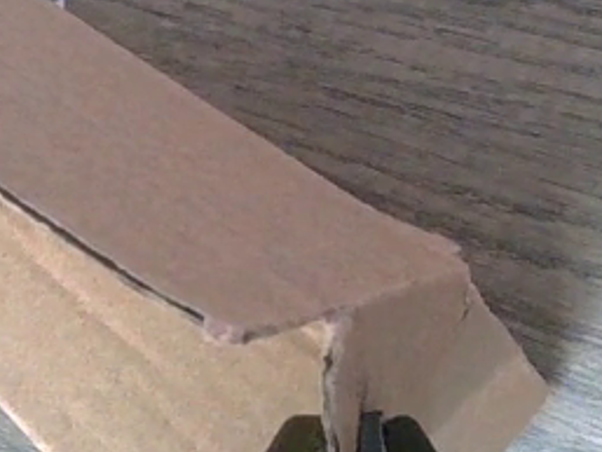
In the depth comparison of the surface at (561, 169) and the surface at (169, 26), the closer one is the surface at (561, 169).
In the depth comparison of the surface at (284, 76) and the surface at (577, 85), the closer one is the surface at (577, 85).
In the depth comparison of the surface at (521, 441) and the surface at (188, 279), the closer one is the surface at (188, 279).
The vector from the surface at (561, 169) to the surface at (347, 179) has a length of 0.05 m.
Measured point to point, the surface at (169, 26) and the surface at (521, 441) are 0.14 m apart.
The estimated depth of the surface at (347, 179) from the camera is 0.22 m.
